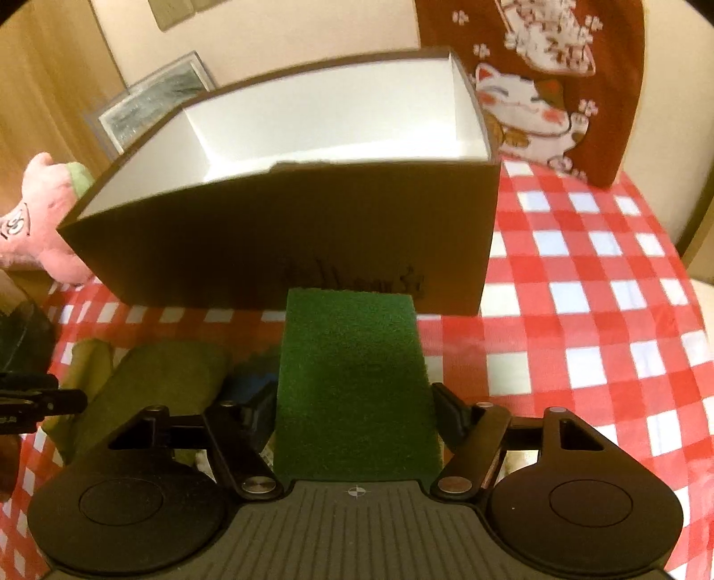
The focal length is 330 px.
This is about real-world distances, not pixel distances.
Query: Quick check: how far is the spot at pixel [469, 34] from the spot at pixel [255, 154]? A rough figure will do.
Result: 304 mm
Query: Which is at less depth: the spot at pixel [429, 258] or the spot at pixel [96, 189]?
Result: The spot at pixel [429, 258]
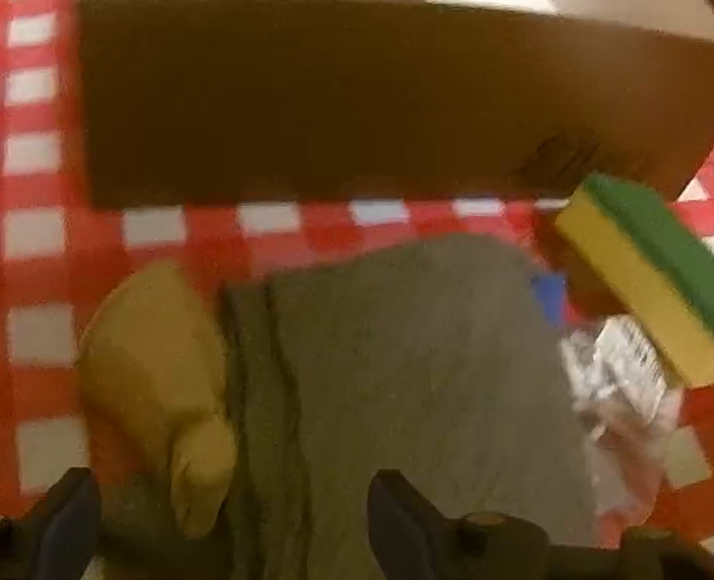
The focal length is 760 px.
Query: Quick check: how far is the spot at pixel [613, 141] from the spot at pixel [225, 192]? A rough figure will do.
Result: 202 mm
Query: Which is at less depth: the spot at pixel [503, 565] or the spot at pixel [299, 126]?
Result: The spot at pixel [503, 565]
